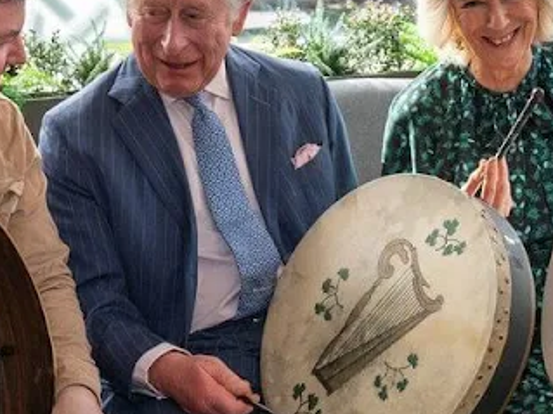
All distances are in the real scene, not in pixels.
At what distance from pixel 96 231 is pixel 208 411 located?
0.38 m

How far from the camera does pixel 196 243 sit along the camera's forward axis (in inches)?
109

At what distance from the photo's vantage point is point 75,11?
4936 millimetres

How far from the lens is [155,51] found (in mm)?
2758

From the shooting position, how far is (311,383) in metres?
2.61

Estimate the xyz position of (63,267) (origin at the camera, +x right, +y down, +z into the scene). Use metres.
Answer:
(-0.33, 0.10, 2.67)

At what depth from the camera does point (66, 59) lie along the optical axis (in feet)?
15.3

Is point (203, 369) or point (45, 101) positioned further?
point (45, 101)

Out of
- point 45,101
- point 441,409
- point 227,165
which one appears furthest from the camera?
point 45,101

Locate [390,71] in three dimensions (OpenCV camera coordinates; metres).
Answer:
(0.33, -0.39, 4.96)

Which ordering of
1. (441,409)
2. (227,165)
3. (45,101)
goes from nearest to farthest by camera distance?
(441,409)
(227,165)
(45,101)

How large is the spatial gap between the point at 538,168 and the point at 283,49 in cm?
199

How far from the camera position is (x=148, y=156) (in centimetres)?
279

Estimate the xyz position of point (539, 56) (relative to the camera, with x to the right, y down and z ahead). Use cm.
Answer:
(47, -27, 309)

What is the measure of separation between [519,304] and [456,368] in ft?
0.41

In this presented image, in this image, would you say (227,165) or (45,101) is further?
(45,101)

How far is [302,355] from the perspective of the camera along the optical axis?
2.64 meters

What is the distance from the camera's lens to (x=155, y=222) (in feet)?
9.12

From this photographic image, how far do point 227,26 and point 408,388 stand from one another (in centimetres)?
69

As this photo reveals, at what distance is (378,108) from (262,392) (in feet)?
3.57

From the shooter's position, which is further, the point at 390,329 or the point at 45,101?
the point at 45,101

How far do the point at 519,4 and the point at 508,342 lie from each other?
830mm

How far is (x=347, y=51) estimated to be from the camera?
4.88 meters
